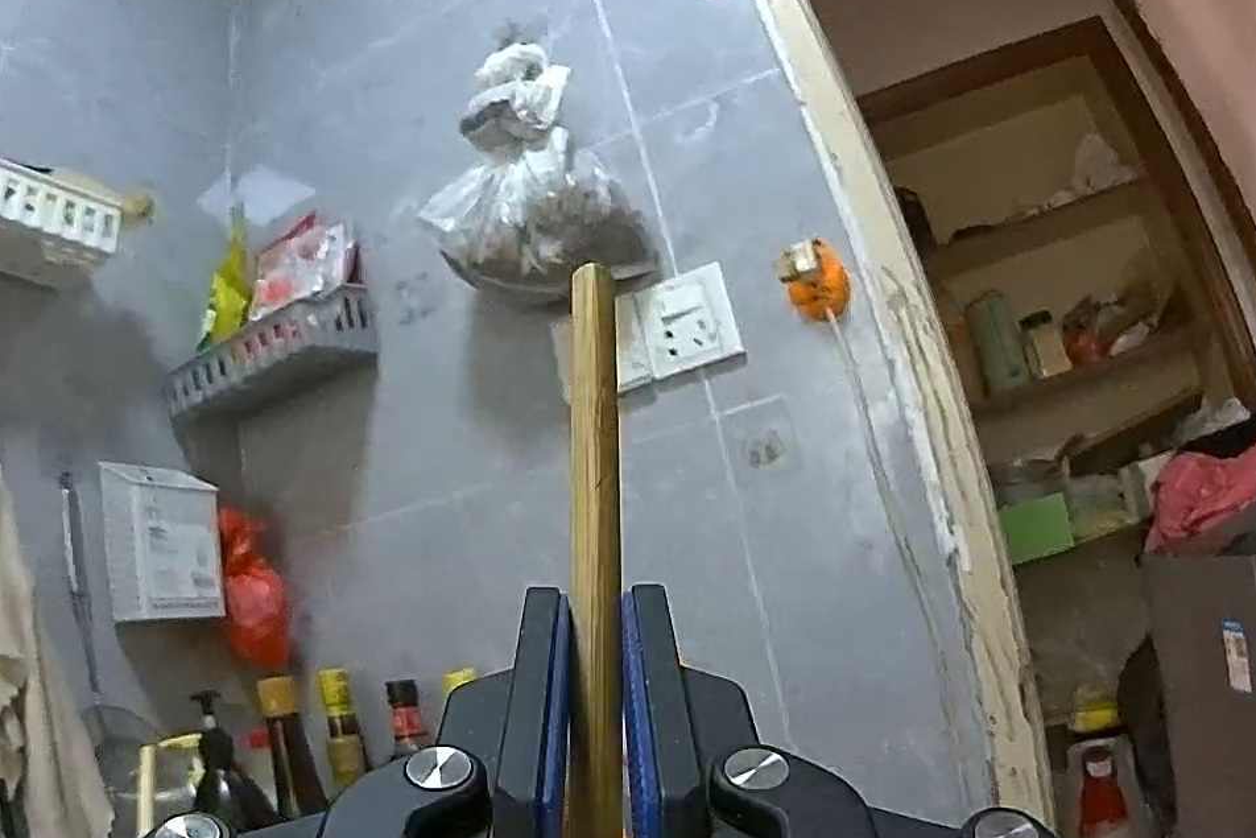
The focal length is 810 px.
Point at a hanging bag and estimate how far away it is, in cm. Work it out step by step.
Pixel: (525, 194)
Edge pixels: (425, 228), (582, 149)
Size in pixels = √((582 − 425)² + (228 − 149)²) = 176 px
True size ≈ 16.1 cm
Depth = focal length × true size / size in pixels = 810 × 16.1 / 176 = 74.1 cm
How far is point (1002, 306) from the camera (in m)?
1.771
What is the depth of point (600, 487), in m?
0.131
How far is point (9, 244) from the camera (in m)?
0.638
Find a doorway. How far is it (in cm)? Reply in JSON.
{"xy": [1185, 313], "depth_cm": 153.4}
